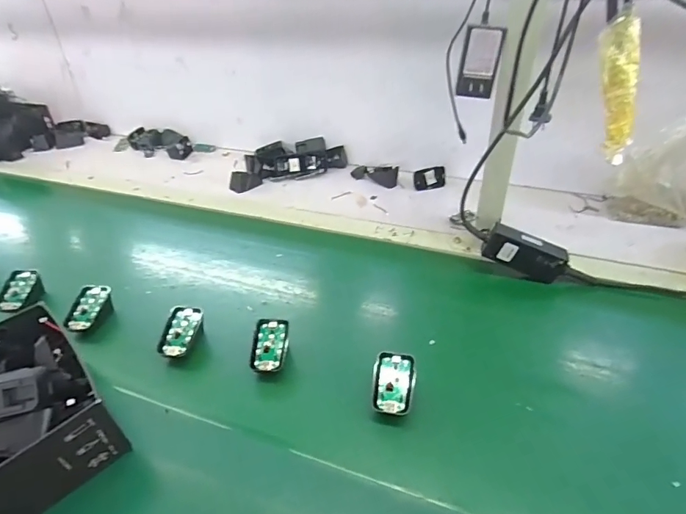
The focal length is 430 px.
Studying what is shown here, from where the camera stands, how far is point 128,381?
537 mm

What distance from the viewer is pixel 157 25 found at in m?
1.043

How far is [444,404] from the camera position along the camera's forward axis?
0.761 metres

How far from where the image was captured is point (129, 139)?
3.829 feet

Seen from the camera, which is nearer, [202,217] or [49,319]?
[49,319]

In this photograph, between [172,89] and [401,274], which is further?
[172,89]

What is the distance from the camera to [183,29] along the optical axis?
40.79 inches

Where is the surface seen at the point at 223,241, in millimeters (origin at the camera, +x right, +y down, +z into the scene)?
(-214, -28, 778)

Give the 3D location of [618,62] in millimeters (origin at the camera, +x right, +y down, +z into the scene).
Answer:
(136, -97, 215)

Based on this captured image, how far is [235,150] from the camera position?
1.137 metres

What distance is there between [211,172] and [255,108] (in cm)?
20.5

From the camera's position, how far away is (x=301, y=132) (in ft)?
3.534

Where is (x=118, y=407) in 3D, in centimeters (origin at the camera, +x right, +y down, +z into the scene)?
(-26.1, 17.6, 50.7)

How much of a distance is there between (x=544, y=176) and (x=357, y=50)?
479 millimetres

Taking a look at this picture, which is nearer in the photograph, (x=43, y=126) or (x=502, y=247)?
(x=502, y=247)

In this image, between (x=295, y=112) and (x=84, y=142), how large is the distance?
62.8cm

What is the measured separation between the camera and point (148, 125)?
3.913 feet

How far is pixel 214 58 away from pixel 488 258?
81.8cm

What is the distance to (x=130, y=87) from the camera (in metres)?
1.149

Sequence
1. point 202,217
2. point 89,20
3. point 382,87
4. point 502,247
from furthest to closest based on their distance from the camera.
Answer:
point 89,20
point 382,87
point 202,217
point 502,247

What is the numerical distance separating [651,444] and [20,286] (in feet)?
3.426

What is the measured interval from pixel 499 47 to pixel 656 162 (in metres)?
0.391

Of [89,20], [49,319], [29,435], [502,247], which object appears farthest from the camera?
[89,20]
